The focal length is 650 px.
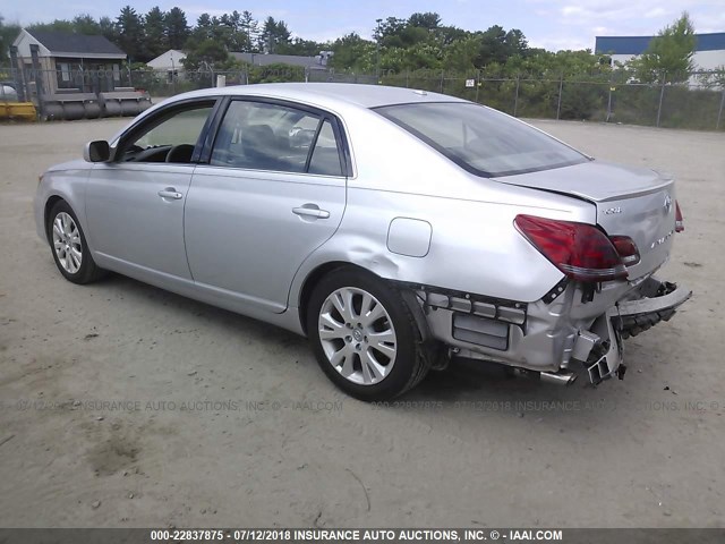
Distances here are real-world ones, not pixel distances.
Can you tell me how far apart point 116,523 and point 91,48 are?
62.4 metres

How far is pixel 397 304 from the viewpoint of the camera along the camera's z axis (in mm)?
3256

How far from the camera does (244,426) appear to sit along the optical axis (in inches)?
132

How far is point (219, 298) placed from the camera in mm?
4215

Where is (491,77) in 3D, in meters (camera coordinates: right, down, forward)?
(7.62, -11.51, 38.41)

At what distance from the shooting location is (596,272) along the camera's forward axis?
287 cm

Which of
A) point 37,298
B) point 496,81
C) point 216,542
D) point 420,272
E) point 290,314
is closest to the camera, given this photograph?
point 216,542

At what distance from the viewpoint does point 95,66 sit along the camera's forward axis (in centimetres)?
5847

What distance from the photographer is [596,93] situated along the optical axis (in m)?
32.8

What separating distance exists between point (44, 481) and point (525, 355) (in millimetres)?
2250

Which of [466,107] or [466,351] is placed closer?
[466,351]

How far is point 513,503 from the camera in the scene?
2.79 m

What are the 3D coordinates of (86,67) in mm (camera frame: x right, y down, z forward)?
(-24703, -18312, 58031)

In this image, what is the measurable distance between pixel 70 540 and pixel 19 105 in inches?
1034

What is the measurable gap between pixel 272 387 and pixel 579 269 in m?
1.88

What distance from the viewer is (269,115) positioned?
13.2 feet

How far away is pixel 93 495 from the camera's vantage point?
2.81 meters

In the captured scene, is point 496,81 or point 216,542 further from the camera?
point 496,81

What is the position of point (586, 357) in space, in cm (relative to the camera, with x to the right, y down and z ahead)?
(103, 39, 299)

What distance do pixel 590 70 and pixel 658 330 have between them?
4566 centimetres

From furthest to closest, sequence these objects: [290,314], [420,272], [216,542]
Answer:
[290,314], [420,272], [216,542]

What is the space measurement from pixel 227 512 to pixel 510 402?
1.71 m

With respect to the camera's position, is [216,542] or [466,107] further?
[466,107]
